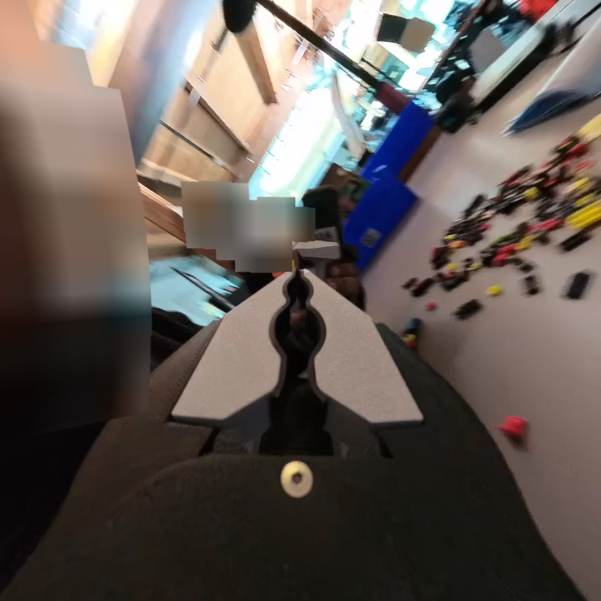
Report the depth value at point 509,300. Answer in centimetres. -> Estimated at 19.9 centimetres.
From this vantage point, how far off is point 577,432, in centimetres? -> Maybe 12.2 centimetres.
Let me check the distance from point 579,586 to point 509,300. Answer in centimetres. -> approx 15.4 centimetres
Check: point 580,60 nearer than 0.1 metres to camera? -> no
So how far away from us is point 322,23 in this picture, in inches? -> Around 187.9 inches.
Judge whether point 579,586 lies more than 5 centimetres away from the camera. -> yes
